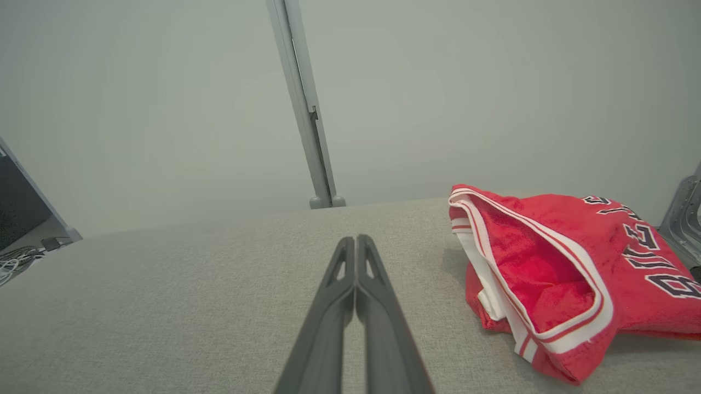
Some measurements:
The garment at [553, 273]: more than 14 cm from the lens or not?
Yep.
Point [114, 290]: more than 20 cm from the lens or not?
Yep.
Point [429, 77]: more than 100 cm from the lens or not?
Nope.
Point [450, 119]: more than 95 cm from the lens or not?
Nope.
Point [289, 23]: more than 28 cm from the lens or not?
Yep.
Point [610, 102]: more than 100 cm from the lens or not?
Nope.
